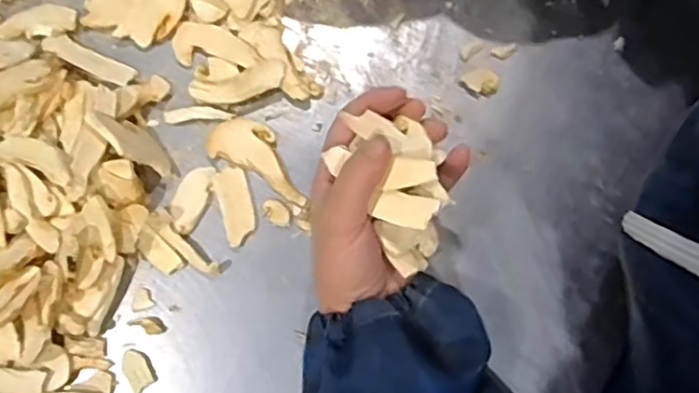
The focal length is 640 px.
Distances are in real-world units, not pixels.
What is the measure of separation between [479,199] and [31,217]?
277 mm

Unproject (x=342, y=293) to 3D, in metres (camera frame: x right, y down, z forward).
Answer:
(-0.004, 0.051, 0.335)

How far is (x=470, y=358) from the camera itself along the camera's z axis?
32.4 centimetres

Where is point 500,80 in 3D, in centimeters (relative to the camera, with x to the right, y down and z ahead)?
(10.0, -7.7, 42.3)

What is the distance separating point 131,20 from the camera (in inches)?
16.79

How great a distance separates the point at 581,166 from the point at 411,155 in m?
0.14

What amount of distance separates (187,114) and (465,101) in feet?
0.60

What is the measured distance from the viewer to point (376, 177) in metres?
0.32

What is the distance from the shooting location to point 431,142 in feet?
1.12

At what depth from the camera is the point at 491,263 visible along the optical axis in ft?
1.33

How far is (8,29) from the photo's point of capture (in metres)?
0.41

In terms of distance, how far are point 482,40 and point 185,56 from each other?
199 mm

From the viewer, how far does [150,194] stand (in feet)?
1.33

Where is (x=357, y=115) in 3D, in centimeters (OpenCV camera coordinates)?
(0.4, -4.3, 33.3)

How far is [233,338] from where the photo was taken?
39.5 centimetres

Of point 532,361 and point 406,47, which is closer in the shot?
point 532,361

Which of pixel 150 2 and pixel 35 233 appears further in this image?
pixel 150 2

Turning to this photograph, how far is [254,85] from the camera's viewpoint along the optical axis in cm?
41.3

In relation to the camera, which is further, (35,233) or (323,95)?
(323,95)

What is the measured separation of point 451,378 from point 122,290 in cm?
21.1

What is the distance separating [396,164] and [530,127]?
135 mm
